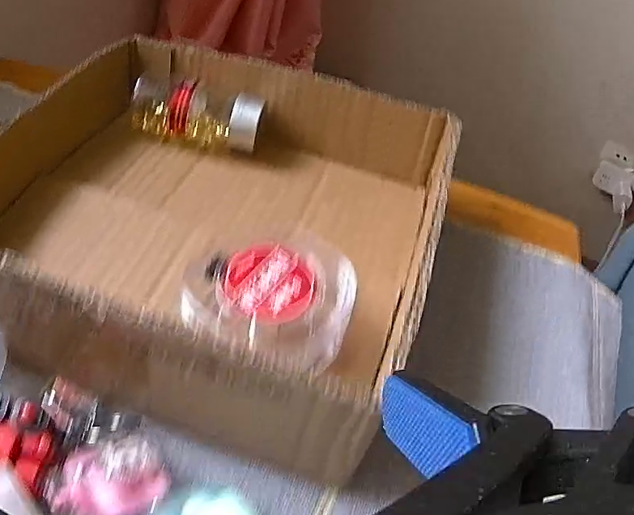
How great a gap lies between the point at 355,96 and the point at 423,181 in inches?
3.07

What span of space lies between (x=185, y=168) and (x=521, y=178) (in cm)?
93.6

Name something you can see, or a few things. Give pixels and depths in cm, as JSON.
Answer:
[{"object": "silver cap", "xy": [245, 123], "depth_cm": 39.5}, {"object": "plug", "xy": [614, 167], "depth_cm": 107.3}, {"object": "red lid", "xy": [268, 292], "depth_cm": 27.4}]

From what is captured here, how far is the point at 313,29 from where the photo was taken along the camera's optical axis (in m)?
0.920

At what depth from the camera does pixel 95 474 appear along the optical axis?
0.742 feet

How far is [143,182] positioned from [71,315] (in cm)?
16.6

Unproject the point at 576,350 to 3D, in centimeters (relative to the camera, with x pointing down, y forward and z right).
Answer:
(5.9, 36.0, 16.9)

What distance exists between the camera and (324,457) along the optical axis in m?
0.244

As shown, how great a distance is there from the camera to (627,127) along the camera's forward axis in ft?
3.398

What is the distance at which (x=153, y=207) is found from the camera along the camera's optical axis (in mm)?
365

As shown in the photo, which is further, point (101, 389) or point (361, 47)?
point (361, 47)

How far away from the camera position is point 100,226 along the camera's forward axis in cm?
34.1

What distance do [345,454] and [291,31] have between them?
0.803 meters

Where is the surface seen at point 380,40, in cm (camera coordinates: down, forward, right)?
(-40.5, 109.2, 13.3)

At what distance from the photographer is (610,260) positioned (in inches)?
38.65

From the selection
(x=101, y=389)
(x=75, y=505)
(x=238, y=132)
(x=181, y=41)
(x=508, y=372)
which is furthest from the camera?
(x=181, y=41)

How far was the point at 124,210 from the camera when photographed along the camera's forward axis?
1.166ft

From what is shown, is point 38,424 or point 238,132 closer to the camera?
point 38,424
